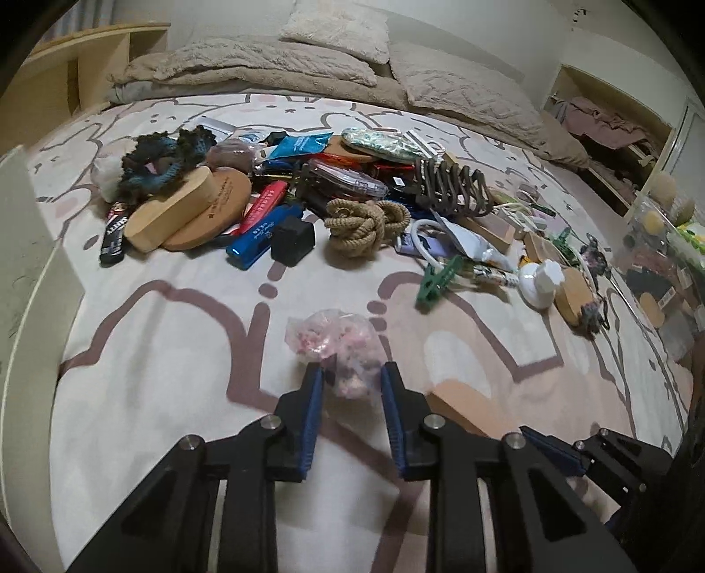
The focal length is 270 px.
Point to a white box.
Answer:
(27, 263)

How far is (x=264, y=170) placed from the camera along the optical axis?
0.254 metres

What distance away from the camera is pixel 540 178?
586 mm

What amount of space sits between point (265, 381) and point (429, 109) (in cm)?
90.3

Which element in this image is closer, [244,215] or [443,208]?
[244,215]

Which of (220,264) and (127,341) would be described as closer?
(127,341)

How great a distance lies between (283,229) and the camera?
0.621 ft

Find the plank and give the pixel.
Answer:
(467, 406)

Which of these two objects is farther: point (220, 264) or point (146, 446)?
point (220, 264)

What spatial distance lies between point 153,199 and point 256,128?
0.948ft

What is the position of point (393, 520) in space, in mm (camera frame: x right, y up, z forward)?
(22, -106, 99)

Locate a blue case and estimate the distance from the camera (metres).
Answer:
[259, 239], 0.197 metres

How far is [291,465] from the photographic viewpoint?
0.065 meters

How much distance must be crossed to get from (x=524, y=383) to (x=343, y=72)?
84.7 cm

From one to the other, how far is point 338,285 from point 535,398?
6.80 inches

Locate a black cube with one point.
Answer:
(292, 239)

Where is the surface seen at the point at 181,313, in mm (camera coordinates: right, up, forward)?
(-107, -7, 149)

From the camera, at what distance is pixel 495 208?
1.032 ft

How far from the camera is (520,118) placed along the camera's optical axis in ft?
2.325

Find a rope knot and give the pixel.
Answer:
[365,224]

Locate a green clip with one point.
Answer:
(439, 282)

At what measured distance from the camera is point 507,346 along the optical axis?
187 millimetres

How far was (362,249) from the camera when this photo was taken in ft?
0.654
